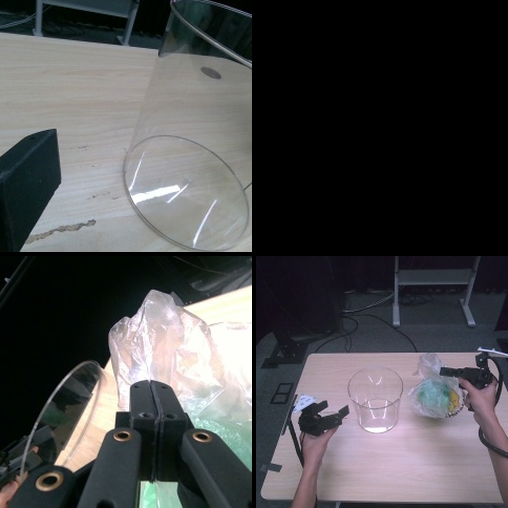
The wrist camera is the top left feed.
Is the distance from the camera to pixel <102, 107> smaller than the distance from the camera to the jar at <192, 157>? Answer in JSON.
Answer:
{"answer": false}
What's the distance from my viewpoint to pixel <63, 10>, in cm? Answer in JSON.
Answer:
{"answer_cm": 214.4}
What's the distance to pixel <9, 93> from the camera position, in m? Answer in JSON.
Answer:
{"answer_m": 0.282}
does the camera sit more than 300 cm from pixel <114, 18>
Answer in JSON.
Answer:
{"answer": false}
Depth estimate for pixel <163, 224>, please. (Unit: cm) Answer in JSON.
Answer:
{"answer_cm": 19.2}
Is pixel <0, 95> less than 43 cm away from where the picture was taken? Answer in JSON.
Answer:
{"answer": true}
